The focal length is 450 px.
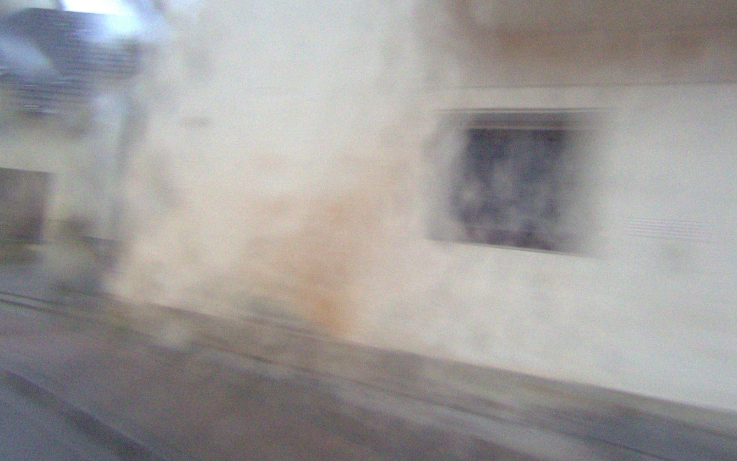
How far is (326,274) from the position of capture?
15.0 feet

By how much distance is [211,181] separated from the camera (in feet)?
17.2

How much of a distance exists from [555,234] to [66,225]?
12005 mm

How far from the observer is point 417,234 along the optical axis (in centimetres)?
430

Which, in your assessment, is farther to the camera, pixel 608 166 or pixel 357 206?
pixel 357 206

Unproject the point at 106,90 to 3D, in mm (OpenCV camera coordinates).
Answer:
(-6772, -3485, 12268)

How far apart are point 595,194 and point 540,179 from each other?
0.58 meters

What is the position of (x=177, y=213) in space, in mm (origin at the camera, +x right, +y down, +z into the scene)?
(-2224, -190, 5424)

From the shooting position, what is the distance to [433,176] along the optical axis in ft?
14.0

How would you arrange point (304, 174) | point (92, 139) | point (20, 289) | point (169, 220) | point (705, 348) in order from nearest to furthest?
point (705, 348) < point (304, 174) < point (169, 220) < point (20, 289) < point (92, 139)

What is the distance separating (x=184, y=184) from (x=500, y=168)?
356cm

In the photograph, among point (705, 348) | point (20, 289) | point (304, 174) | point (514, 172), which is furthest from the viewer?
point (20, 289)

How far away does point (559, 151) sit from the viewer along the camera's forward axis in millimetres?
4178

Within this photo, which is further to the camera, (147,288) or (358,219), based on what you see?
(147,288)

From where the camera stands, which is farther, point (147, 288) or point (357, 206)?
point (147, 288)

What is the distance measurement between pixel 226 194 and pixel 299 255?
115 cm

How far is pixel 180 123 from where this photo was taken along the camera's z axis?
5.46 meters

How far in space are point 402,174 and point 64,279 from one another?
192 inches

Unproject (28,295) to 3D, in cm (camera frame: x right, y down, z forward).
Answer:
(-479, 89, 664)

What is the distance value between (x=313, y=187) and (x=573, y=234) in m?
2.57

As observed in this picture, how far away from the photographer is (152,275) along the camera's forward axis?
215 inches

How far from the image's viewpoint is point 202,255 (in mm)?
5208

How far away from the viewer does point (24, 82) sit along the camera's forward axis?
12.5 meters
